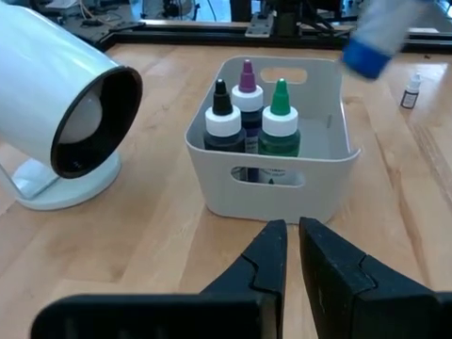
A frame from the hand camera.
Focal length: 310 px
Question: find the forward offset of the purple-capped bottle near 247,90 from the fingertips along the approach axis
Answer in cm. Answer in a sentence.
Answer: The purple-capped bottle near 247,90 lies ahead of the gripper tips, along the gripper axis, by 16.6 cm.

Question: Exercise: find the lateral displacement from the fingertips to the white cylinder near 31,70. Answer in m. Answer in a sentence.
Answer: Measured left/right from the fingertips, the white cylinder near 31,70 sits 0.164 m left.

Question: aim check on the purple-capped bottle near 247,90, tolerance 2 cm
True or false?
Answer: false

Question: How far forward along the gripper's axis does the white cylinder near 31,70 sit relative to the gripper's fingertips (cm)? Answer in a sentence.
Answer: The forward distance from the fingertips along the tool axis to the white cylinder near 31,70 is 11.6 cm.

